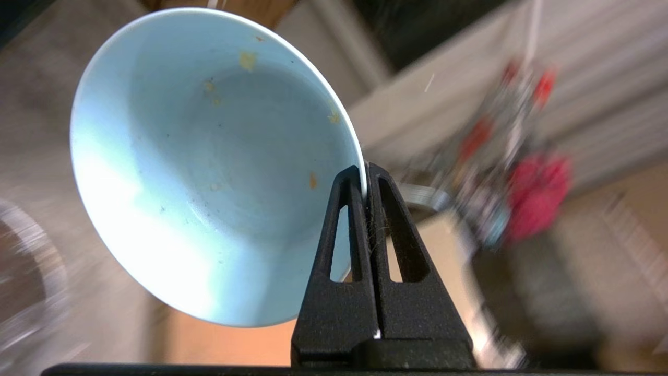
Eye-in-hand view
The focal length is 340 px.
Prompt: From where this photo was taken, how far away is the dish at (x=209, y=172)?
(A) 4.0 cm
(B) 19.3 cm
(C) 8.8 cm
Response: (B)

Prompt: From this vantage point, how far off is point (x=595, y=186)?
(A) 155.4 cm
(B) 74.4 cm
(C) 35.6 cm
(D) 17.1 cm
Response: (A)

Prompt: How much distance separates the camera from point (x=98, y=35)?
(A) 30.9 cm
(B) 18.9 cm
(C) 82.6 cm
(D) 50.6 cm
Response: (C)

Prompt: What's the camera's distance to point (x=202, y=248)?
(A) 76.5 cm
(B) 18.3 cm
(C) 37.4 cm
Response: (B)

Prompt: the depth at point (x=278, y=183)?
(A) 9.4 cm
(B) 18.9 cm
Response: (B)

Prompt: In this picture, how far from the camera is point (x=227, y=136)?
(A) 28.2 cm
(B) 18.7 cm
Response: (B)

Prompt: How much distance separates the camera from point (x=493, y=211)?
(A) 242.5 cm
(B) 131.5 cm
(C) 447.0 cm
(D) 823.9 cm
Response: (B)

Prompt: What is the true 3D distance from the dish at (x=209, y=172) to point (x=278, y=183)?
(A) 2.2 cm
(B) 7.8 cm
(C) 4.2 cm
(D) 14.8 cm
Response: (C)

